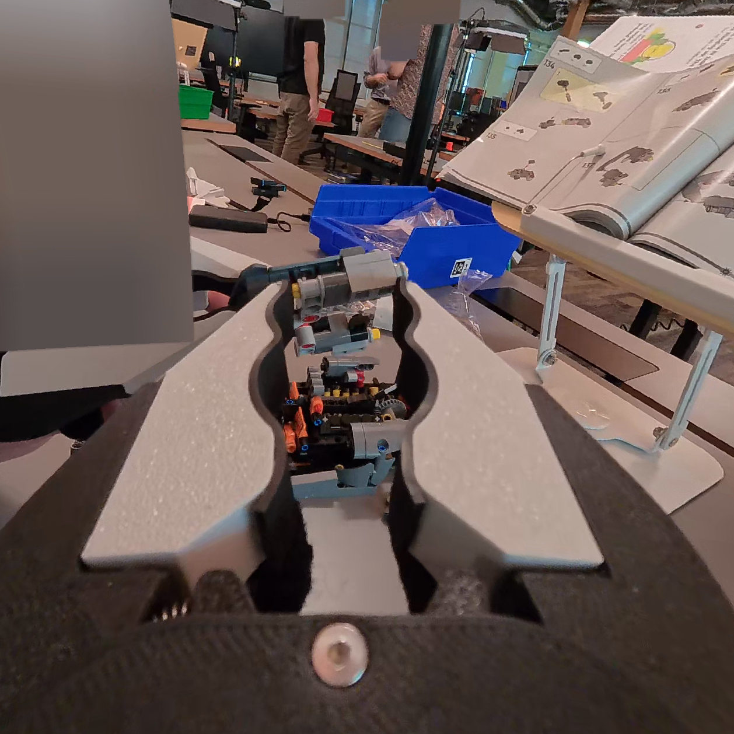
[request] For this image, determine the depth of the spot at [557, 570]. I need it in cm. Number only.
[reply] 6.6
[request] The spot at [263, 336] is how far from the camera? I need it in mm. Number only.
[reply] 104
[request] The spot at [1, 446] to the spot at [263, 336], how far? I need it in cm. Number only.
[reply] 16.1
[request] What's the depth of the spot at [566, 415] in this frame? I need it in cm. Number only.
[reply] 8.9
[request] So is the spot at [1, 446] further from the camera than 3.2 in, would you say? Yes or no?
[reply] Yes
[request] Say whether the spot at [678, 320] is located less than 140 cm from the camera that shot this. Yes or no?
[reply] No
